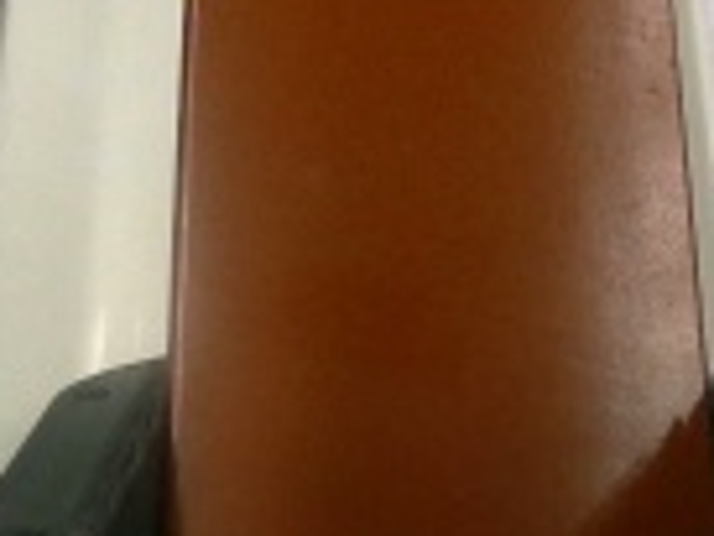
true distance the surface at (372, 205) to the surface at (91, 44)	232 millimeters
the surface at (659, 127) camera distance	101 millimeters
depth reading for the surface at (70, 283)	282 millimeters
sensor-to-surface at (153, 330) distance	282 millimeters
